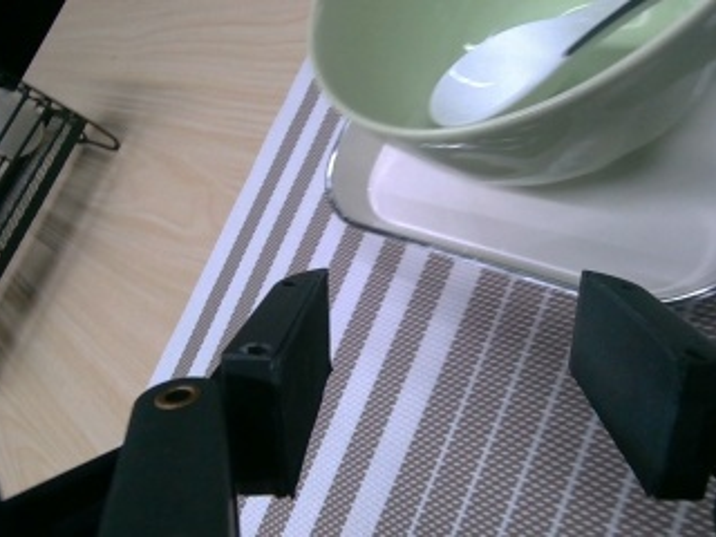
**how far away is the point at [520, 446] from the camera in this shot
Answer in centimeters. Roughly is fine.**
~14 cm.

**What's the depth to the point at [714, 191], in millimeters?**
~126 mm.

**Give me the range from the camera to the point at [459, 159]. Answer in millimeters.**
~114 mm.

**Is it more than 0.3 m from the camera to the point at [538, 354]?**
No.

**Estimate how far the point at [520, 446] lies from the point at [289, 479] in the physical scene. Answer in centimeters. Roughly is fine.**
~9 cm.

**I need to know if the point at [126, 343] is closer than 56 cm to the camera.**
Yes.

